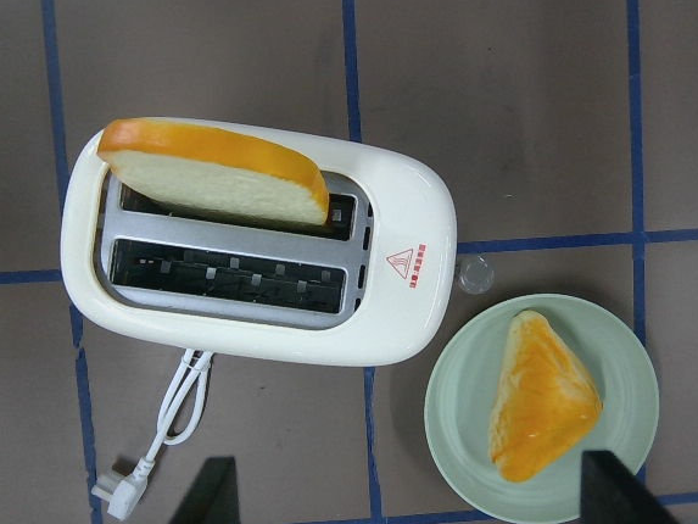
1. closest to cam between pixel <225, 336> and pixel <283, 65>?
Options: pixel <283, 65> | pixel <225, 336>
pixel <225, 336>
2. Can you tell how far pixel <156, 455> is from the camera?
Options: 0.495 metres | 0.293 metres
0.495 metres
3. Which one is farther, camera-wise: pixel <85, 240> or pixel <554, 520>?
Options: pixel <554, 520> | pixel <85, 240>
pixel <554, 520>
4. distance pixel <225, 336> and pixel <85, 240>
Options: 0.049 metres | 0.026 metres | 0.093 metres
0.093 metres
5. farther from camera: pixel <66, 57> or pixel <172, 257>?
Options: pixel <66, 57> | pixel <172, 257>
pixel <66, 57>
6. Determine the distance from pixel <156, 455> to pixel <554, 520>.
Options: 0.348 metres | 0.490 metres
0.348 metres
